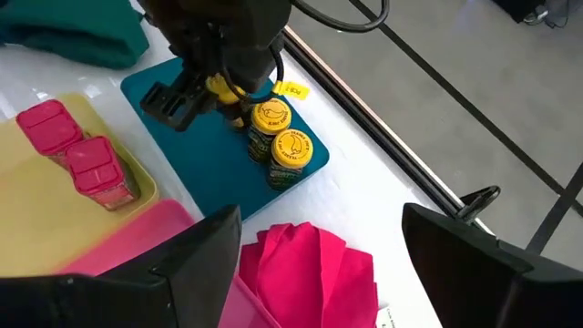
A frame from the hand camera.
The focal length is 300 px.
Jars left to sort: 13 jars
What depth would a depth sensor at the camera report for the pink cloth @ (310, 260), in m? Round it.

0.39 meters

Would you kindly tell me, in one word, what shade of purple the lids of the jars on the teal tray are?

Yellow

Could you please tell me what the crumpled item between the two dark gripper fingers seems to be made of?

It seems to be made of fabric.

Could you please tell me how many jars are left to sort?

13 jars

Can you see whether point (139, 173) or point (441, 210) is farther from the camera?

Point (441, 210)

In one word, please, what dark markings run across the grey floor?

Lines

